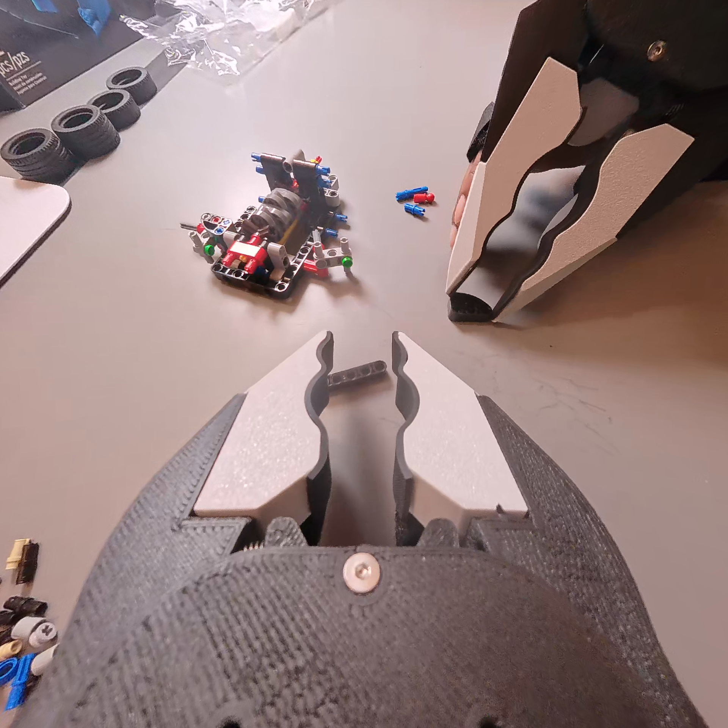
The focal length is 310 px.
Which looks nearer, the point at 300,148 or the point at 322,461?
the point at 322,461

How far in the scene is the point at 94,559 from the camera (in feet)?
0.469

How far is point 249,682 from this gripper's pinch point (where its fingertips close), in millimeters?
127

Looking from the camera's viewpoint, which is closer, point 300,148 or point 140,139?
point 300,148

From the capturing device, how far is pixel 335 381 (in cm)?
16.6

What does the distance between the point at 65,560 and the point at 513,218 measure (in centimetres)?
32.0

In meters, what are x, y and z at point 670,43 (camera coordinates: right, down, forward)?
(0.112, -0.117, 0.111)

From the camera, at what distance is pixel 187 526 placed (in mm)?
60

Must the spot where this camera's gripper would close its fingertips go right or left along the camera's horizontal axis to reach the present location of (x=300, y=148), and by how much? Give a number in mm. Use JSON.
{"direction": "left", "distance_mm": 55}

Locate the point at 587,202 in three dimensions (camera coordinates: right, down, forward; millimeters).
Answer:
(103, -74, 140)

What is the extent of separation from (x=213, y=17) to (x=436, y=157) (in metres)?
0.349

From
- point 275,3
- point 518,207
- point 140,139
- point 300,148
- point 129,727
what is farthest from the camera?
point 275,3

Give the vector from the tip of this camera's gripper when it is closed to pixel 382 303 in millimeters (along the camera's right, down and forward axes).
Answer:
(12, -24, 39)

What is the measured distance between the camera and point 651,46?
0.370ft

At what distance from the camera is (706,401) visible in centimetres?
15.4

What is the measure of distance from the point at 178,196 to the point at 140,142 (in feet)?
0.320

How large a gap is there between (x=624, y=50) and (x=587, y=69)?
0.011 metres

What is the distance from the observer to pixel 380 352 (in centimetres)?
17.8

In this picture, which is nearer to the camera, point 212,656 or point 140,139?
point 212,656

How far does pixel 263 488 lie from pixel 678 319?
233mm

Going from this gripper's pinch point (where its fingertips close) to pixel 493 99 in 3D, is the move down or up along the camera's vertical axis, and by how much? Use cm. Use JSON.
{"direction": "up", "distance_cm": 22.3}

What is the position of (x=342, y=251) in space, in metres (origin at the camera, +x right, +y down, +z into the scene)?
(-0.013, -0.069, 0.188)

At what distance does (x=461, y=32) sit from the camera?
329 mm

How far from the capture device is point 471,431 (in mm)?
82

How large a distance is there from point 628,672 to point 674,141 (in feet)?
0.590

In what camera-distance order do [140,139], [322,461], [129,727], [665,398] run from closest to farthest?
[129,727] → [322,461] → [665,398] → [140,139]

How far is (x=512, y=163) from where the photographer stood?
0.453 ft
